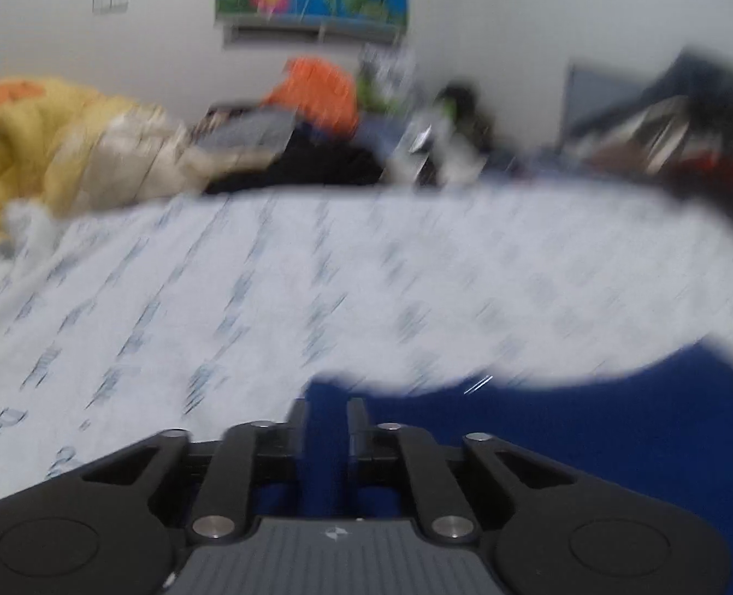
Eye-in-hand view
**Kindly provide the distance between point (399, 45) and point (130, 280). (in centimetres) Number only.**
251.7

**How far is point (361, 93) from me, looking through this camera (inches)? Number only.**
86.1

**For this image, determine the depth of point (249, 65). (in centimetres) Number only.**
179.5

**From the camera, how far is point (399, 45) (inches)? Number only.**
87.8

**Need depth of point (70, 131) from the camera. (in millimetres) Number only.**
501

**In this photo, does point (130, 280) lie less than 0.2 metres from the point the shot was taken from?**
No

